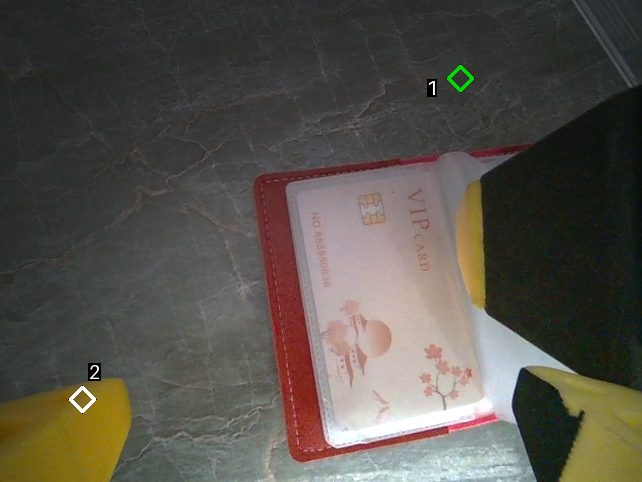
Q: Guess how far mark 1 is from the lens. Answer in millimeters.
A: 165 millimetres
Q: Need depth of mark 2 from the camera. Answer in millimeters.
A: 79 millimetres
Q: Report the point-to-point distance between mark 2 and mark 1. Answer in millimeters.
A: 171 millimetres
